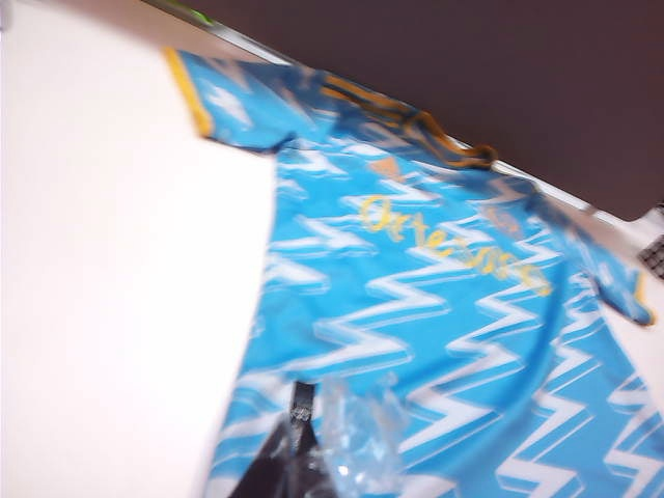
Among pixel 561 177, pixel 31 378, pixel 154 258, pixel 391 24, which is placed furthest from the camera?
pixel 561 177

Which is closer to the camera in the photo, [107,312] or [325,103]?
[107,312]

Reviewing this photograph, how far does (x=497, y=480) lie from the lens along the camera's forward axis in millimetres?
345

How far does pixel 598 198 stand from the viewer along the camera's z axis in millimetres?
854

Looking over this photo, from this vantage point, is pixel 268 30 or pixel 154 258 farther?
pixel 268 30

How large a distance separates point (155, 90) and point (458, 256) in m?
0.371

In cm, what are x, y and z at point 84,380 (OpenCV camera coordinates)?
(-14.0, 7.1, 25.9)

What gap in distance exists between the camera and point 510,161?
788mm

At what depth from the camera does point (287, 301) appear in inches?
14.43

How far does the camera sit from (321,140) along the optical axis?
57.8 centimetres

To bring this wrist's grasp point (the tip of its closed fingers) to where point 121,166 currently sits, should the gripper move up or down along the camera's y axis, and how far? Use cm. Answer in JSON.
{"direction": "up", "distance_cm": 10.6}

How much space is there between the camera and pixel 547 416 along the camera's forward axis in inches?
16.54

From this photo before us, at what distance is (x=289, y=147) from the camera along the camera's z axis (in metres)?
0.533

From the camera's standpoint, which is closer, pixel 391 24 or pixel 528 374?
pixel 528 374

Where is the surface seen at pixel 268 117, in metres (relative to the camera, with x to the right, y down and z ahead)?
(-0.085, -0.156, 0.553)

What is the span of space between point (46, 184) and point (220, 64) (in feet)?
1.042

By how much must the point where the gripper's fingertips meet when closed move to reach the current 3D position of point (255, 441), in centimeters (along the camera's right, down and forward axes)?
(-4.1, 7.5, 18.5)

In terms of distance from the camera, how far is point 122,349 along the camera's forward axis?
0.281 m

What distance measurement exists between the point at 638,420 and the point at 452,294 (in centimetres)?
23.3

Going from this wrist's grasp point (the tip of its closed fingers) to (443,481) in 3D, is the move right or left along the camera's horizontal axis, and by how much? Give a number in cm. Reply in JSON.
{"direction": "right", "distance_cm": 7.9}

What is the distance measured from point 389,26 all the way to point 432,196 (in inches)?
9.08

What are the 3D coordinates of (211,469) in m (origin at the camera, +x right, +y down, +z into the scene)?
(-0.070, 0.119, 0.257)

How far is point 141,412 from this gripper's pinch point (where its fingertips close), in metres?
0.201

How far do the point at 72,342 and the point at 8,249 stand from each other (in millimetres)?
76

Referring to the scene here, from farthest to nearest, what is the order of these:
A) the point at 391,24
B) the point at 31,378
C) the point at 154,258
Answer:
the point at 391,24 → the point at 154,258 → the point at 31,378

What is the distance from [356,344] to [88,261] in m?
0.198

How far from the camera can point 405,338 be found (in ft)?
1.315
